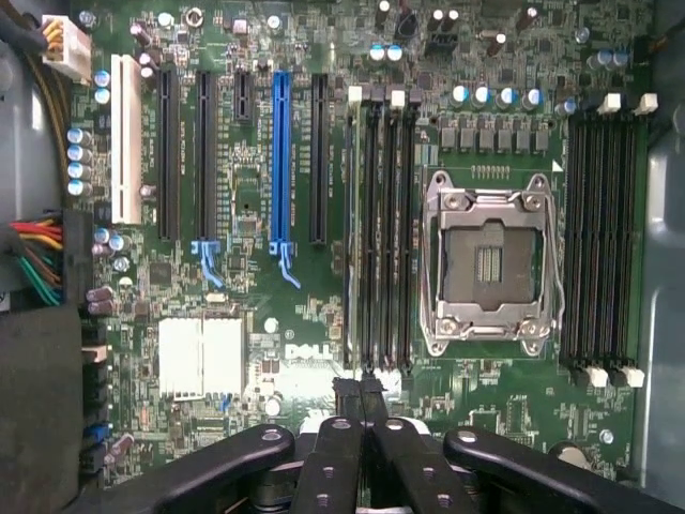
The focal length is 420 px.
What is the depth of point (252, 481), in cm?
9.3
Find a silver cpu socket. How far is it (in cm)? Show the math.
Location: (490, 283)
Edge pixels: (491, 190), (491, 339)
Size in the image = 339 - 190 = 149 px
True size ≈ 8.4 cm
Depth = focal length * true size / size in the image = 420 * 8.4 / 149 = 23.7 cm
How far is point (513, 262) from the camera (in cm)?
23.7
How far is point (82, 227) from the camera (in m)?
0.220
